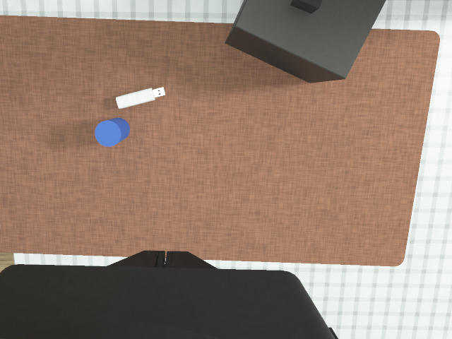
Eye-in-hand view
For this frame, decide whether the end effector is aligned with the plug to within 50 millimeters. No
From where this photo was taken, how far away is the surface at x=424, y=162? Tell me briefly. The surface at x=424, y=162 sits about 392 millimeters away.
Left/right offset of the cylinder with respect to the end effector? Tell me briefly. Around 65 millimeters left.
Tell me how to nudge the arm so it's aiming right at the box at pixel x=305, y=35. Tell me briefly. Shift it 98 millimeters right and 110 millimeters up.
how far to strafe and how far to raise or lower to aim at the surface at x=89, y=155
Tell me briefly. 101 millimeters left and 3 millimeters up to line up with the surface at x=89, y=155.
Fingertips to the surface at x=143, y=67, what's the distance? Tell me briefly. About 280 millimeters.
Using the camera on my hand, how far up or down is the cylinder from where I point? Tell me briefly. Roughly 32 millimeters up.
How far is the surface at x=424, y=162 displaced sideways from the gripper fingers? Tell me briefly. Approximately 263 millimeters right.
